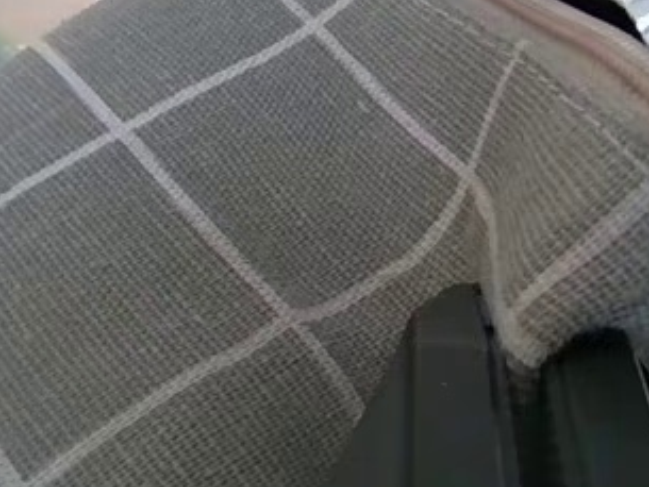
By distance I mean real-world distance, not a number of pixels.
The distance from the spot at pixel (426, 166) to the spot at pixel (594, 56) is 0.028 meters.
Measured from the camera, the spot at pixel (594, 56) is 0.091 meters away.
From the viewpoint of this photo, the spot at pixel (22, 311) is 0.112 meters away.
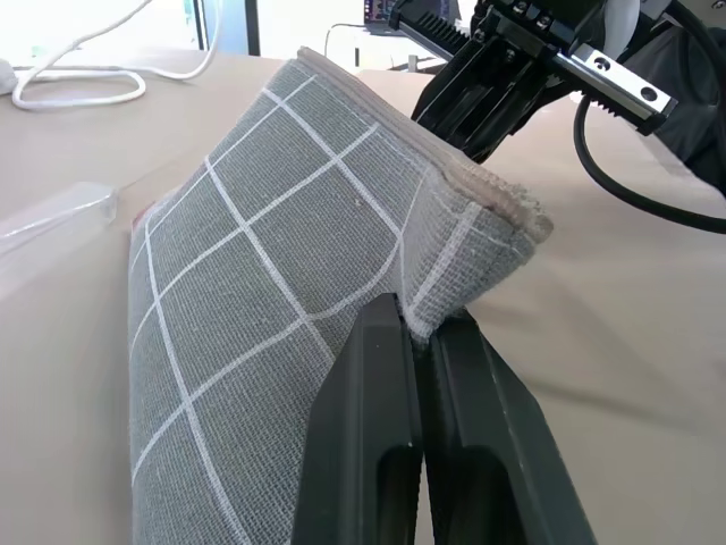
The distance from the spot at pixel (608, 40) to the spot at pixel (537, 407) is 0.173 meters.
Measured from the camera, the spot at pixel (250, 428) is 0.097 meters away.
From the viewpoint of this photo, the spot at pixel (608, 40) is 0.174 meters away.
